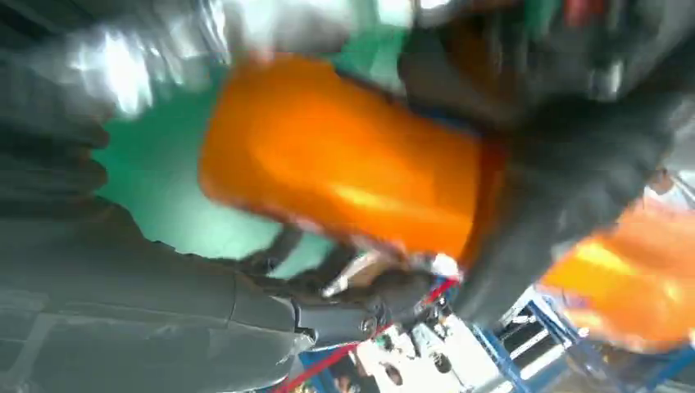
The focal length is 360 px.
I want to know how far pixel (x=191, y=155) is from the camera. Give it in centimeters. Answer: 25.3 centimeters
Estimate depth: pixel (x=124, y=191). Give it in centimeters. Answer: 24.0 centimeters
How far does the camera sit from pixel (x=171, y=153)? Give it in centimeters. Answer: 24.2 centimeters
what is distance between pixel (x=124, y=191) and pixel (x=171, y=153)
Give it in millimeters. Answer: 41 millimeters
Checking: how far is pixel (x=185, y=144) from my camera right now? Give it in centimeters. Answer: 24.3 centimeters
